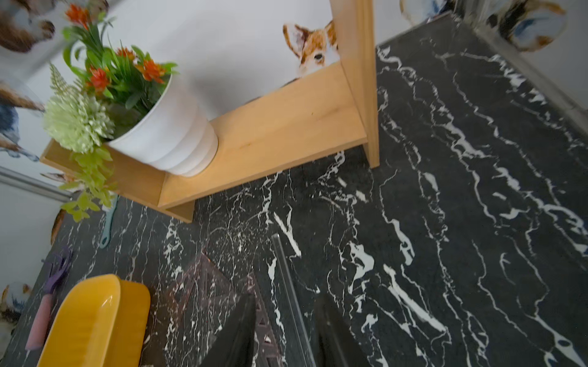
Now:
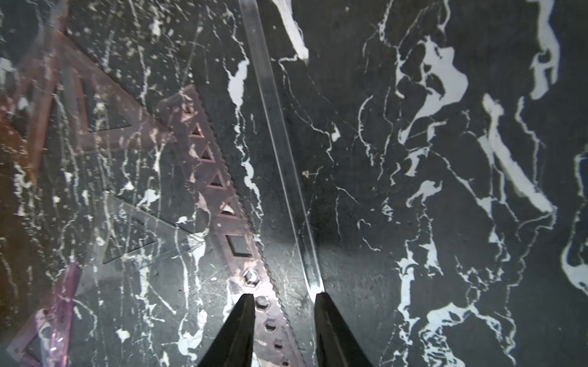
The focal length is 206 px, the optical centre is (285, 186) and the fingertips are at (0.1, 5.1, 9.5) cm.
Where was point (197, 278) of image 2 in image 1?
out of view
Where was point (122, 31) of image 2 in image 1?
[227, 250]
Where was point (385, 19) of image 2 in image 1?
[330, 236]
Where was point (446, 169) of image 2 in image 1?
[377, 307]
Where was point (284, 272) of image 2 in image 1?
out of view
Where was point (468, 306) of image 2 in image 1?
out of view
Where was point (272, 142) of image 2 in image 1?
[287, 297]
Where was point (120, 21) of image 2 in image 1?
[226, 247]
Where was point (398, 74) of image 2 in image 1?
[341, 258]
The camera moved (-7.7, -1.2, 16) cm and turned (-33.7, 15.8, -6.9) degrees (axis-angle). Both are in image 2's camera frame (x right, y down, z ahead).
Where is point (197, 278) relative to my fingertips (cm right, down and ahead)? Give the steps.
Match in image 1: out of view, so can't triangulate
Depth ~ 15.7 cm
Right of the camera ~ -6.7 cm
Down from the camera ~ 6.6 cm
Offset = (right, down, depth) - fingertips = (-6.7, 6.6, 15.7) - (0.1, 5.1, 9.5) = (-6.8, 1.5, 6.2) cm
Between the fingers? no
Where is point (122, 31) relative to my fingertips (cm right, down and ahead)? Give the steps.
Match in image 1: (227, 250)
Lens distortion: small, but non-square pixels can throw off triangulation
Depth ~ 14.9 cm
Right of the camera ~ -11.8 cm
Down from the camera ~ -10.5 cm
Offset = (right, down, depth) - fingertips = (-11.8, -10.5, 14.9) - (0.1, 5.1, 9.5) = (-11.9, -15.6, 5.4) cm
Between the fingers? no
